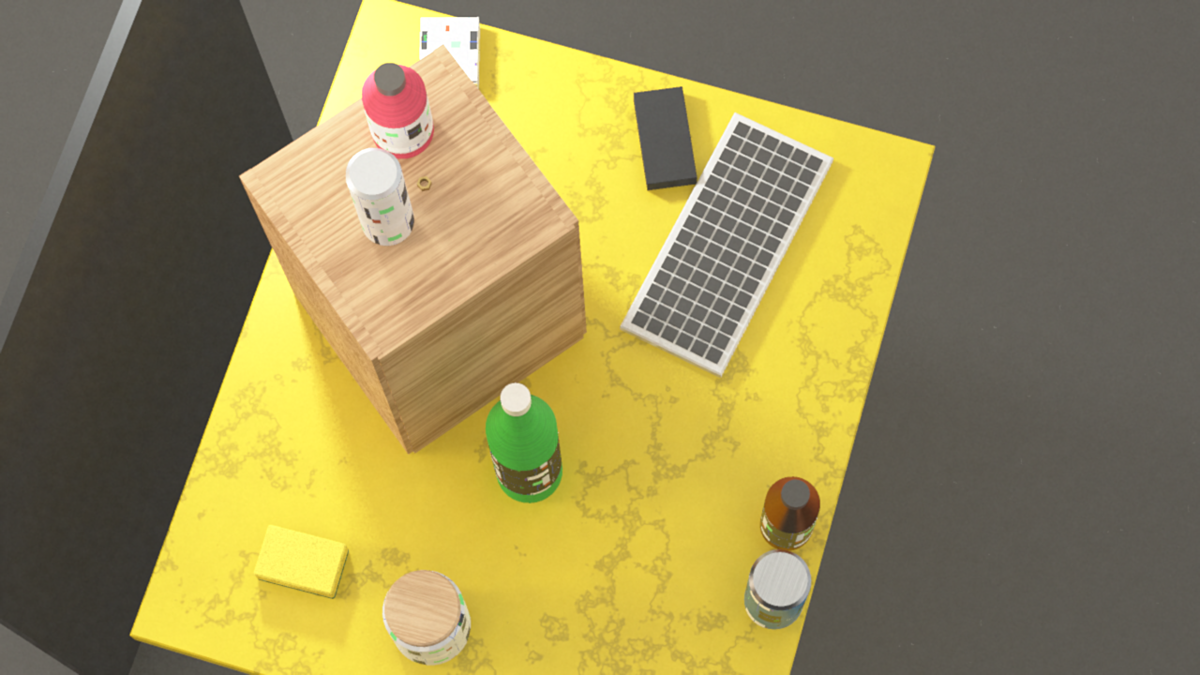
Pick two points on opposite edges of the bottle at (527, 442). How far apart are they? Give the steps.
Actual size ~ 7.3 cm
Edge pixels: (489, 448), (558, 438)
Size in the image = sqrt((558 - 489)**2 + (448 - 438)**2) = 70 px
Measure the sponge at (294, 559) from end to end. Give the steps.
Actual size ~ 9.5 cm
Edge pixels: (261, 551), (343, 572)
Size in the image = sqrt((343 - 261)**2 + (572 - 551)**2) = 85 px
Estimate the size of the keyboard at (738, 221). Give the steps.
Actual size ~ 30.1 cm
Edge pixels: (670, 353), (783, 135)
Size in the image = sqrt((783 - 670)**2 + (353 - 135)**2) = 246 px
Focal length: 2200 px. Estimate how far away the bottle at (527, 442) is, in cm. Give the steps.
Distance = focal length * actual size / size in the image = 2200 * 7.3 / 70 = 229.4 cm
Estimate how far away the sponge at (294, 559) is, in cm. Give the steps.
Distance = focal length * actual size / size in the image = 2200 * 9.5 / 85 = 245.9 cm
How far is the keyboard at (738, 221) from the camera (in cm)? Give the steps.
Distance = focal length * actual size / size in the image = 2200 * 30.1 / 246 = 269.2 cm
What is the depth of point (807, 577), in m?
2.339
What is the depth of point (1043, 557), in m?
3.263
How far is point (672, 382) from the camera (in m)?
2.534
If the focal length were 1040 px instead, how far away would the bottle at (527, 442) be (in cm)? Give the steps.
Distance = focal length * actual size / size in the image = 1040 * 7.3 / 70 = 108.5 cm
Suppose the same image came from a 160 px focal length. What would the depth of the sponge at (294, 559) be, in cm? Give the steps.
Distance = focal length * actual size / size in the image = 160 * 9.5 / 85 = 17.9 cm
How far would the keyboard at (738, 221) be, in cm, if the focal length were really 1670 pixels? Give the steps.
Distance = focal length * actual size / size in the image = 1670 * 30.1 / 246 = 204.3 cm
